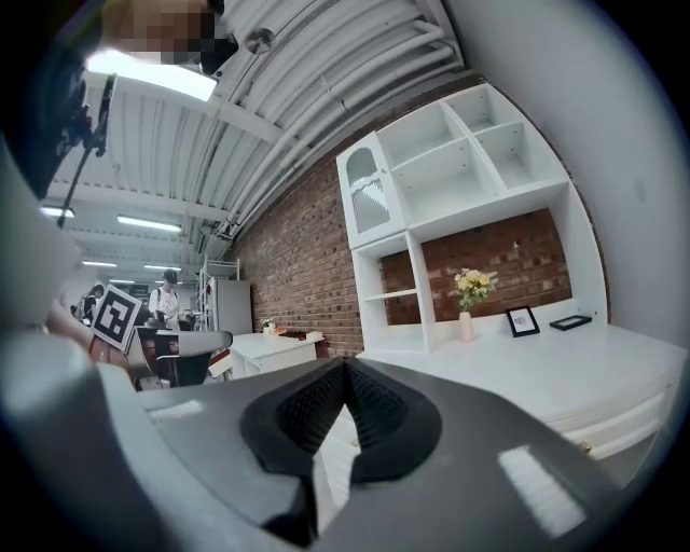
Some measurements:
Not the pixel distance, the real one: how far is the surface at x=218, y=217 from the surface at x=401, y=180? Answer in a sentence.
The surface at x=401, y=180 lies at a distance from the surface at x=218, y=217 of about 311.4cm.

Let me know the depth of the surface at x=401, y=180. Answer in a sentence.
In camera coordinates, the surface at x=401, y=180 has a depth of 74.3cm.

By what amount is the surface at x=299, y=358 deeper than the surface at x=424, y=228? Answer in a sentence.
With the surface at x=424, y=228 set to zero depth, the surface at x=299, y=358 sits at 44.0cm.

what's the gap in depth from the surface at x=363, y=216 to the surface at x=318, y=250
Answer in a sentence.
The distance from the camera to the surface at x=318, y=250 exceeds that to the surface at x=363, y=216 by 64.4cm.

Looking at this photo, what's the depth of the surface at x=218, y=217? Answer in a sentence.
The camera sees the surface at x=218, y=217 at a depth of 234.7cm.

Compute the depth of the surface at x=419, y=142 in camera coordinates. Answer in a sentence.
The distance between the lens and the surface at x=419, y=142 is 75.4cm.

